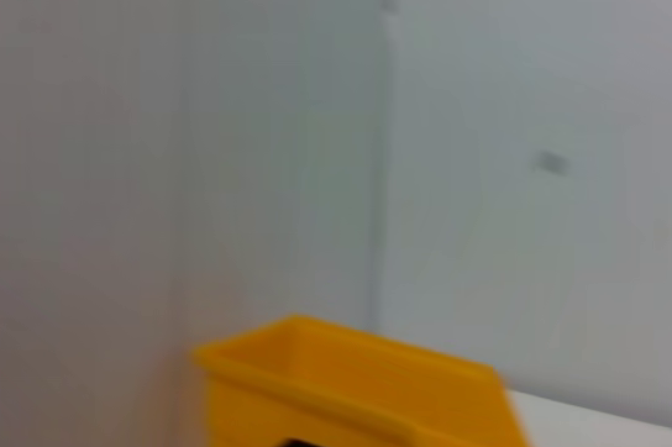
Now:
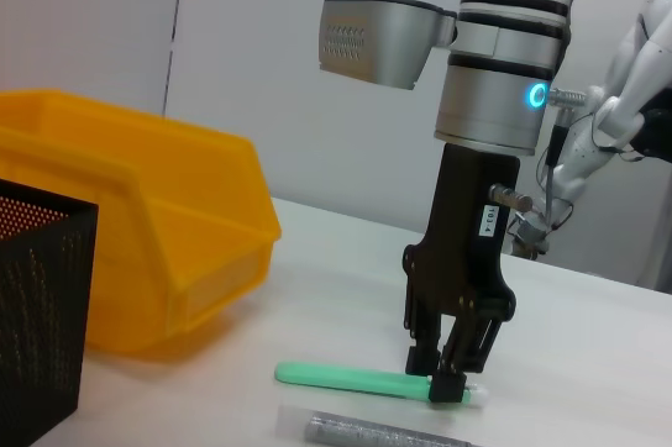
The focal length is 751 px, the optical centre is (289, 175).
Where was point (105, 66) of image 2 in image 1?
[330, 272]
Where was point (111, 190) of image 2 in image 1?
[392, 442]
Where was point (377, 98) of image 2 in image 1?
[590, 283]
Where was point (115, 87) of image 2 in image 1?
[338, 289]
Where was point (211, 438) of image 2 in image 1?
out of view
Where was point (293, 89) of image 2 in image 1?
[502, 277]
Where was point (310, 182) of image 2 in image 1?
[527, 367]
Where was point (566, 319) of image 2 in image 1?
out of view
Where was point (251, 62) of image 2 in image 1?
[457, 252]
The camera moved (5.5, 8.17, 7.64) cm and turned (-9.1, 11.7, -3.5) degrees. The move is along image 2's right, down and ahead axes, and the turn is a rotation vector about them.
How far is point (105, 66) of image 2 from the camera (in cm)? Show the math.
Match in image 1: (330, 272)
Lens distortion: small
Corrected for the turn = (330, 272) rotated by (9.1, -11.7, 3.5) degrees = (173, 150)
Parallax in y = 150 − 66 = 84 px
Pixels from centre = 150 − 175 = -25 px
Depth = (focal length × move down − pixels from centre × move ahead) / parallax = (751 × 8.17 − (-25) × 7.64) / 84 = (6135.67 − (-191)) / 84 = 6326.67 / 84 = 75.3 cm
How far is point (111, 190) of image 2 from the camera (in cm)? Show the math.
Match in image 1: (392, 442)
Lens distortion: small
Corrected for the turn = (392, 442) rotated by (9.1, -11.7, 3.5) degrees = (224, 313)
Parallax in y = 313 − 190 = 123 px
Pixels from centre = 313 − 175 = 138 px
Depth = (focal length × move down − pixels from centre × move ahead) / parallax = (751 × 8.17 − 138 × 7.64) / 123 = (6135.67 − 1054.32) / 123 = 5081.35 / 123 = 41.3 cm
